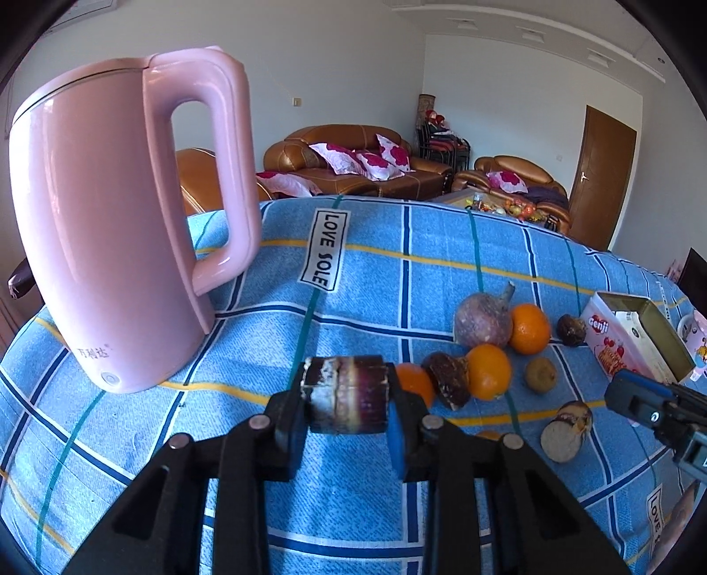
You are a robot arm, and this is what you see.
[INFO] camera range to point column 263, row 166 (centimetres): 211.8
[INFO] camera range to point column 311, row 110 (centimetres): 217.1
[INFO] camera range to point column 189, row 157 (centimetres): 81.4
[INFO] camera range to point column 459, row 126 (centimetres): 322.8
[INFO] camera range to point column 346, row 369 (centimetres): 9.9
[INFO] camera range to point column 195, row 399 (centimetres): 14.5
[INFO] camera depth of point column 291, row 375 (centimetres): 16.7
